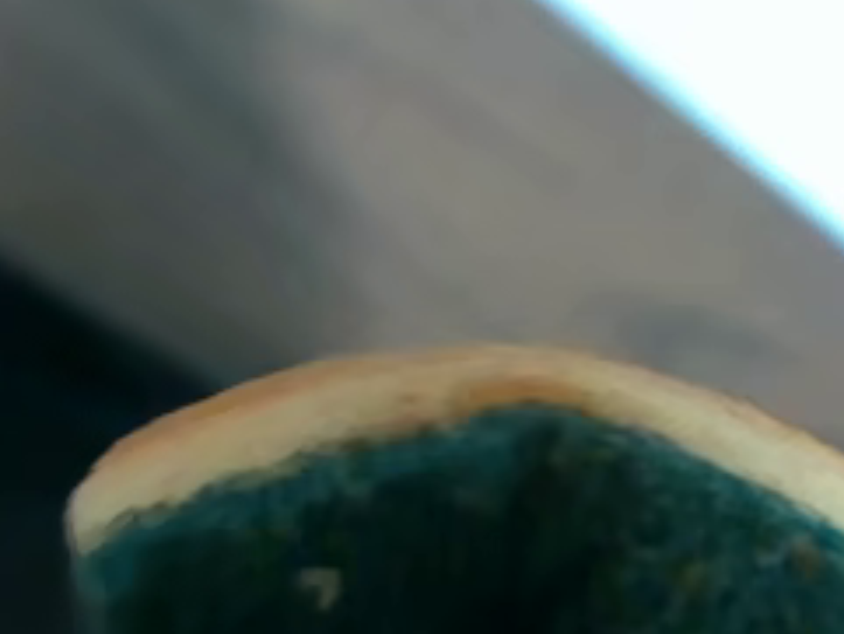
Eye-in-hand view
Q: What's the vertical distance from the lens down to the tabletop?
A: approximately 297 mm
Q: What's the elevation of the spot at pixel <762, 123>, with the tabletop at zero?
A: approximately 48 mm
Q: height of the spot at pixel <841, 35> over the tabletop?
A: approximately 94 mm
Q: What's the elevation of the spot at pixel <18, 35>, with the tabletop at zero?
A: approximately 0 mm
